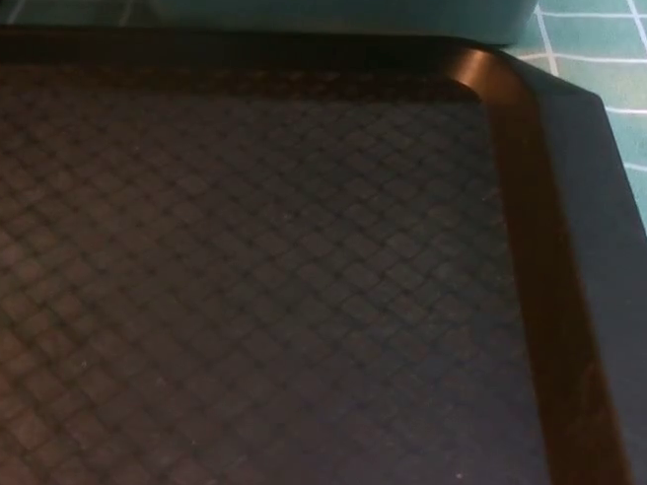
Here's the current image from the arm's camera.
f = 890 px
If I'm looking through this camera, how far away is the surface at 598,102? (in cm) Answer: ~32.2 centimetres
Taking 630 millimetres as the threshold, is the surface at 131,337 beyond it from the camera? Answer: no
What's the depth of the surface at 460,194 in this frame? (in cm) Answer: ~32.4 centimetres
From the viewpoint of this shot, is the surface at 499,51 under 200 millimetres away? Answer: no
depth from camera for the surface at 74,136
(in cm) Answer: ~35.2 centimetres
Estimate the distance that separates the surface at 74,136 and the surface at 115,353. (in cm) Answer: ~10.7 centimetres
